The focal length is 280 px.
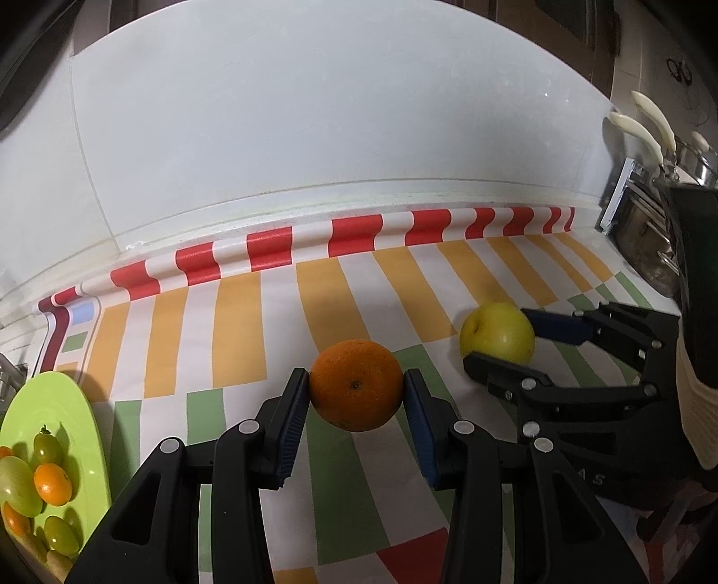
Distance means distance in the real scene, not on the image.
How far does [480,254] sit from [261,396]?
0.241 metres

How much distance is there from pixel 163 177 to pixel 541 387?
28.1 centimetres

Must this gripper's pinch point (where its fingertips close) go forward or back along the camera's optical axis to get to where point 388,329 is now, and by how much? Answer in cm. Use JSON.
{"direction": "forward", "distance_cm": 6.2}

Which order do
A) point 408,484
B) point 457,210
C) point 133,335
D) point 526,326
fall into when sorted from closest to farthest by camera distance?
point 408,484 → point 526,326 → point 133,335 → point 457,210

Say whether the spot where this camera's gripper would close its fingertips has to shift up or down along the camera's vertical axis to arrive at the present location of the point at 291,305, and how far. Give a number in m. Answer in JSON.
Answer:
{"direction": "up", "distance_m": 0.035}

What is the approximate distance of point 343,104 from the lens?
17.1 cm

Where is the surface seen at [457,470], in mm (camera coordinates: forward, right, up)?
(64, 29, -46)

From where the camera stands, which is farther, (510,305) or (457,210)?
(457,210)

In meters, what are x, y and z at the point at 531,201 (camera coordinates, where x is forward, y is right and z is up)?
(0.282, 0.224, 0.133)

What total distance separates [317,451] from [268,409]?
0.207 ft

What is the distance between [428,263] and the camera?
9.70 inches

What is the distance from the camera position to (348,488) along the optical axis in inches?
4.71

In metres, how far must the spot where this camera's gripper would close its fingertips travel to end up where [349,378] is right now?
0.027

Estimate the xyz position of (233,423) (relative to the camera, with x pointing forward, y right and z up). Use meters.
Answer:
(0.140, -0.071, -0.069)

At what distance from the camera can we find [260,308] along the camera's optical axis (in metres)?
0.202

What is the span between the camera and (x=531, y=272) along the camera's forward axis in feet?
0.814

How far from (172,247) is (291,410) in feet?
0.620

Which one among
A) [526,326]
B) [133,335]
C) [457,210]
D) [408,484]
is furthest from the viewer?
[457,210]

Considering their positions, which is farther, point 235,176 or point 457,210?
point 457,210

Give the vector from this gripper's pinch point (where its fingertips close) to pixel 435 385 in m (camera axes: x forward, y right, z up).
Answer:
(0.032, 0.050, -0.015)

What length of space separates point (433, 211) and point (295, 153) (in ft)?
0.438

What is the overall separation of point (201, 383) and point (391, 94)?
25.7 cm

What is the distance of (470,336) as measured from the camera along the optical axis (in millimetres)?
159

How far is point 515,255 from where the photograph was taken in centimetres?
26.6

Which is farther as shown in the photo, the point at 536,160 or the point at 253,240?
the point at 536,160

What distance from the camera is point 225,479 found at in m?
0.053

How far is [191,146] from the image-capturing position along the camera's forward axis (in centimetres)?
15.6
